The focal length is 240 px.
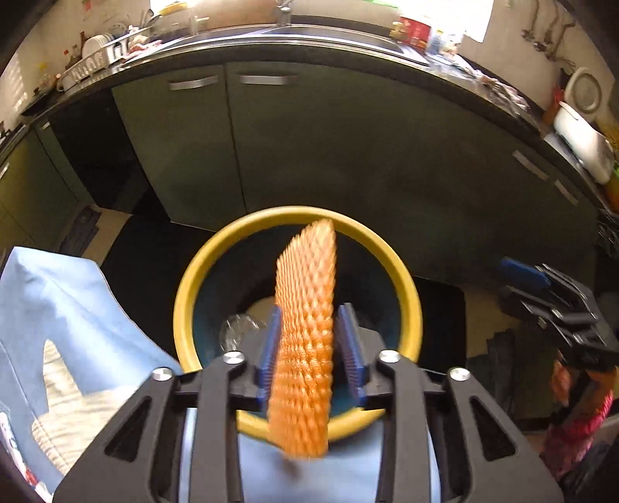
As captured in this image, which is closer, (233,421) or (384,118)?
(233,421)

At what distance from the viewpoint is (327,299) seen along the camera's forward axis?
127 millimetres

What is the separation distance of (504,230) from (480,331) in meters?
0.540

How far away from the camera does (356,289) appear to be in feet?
0.978

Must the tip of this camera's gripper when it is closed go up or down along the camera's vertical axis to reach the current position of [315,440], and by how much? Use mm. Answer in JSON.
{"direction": "down", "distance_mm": 54}

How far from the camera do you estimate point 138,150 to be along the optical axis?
1.892 feet

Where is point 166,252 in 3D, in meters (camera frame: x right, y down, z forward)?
(-0.602, -0.015, 0.899)

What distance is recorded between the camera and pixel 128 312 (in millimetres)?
760

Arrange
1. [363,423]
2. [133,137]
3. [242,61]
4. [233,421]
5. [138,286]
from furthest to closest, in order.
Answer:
[138,286] > [133,137] > [242,61] > [363,423] > [233,421]

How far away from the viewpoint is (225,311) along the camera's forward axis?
268 millimetres

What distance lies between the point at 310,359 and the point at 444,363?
89.9 cm

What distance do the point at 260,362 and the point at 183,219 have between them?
97.6 cm

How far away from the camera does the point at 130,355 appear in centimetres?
15.9

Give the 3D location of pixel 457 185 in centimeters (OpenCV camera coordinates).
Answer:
(36.3, -17.0, 47.5)

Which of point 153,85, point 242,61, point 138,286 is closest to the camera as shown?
point 242,61

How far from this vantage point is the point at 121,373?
0.412 ft

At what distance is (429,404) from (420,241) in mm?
716

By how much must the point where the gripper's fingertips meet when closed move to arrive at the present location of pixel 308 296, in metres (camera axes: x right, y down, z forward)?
(0.001, -0.011, 0.003)

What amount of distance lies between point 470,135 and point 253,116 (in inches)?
18.26

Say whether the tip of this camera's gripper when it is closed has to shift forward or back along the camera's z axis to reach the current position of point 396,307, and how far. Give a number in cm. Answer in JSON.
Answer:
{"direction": "forward", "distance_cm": 10.2}

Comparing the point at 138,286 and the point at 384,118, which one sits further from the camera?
the point at 138,286

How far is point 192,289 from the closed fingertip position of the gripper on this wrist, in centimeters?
13.6

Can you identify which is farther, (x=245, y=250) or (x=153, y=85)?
(x=153, y=85)

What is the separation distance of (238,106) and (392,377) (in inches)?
21.49

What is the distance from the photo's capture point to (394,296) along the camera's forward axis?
23.6 cm

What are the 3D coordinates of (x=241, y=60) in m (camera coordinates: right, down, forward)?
(-0.126, -0.378, 0.334)

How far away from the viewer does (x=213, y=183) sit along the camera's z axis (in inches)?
26.56
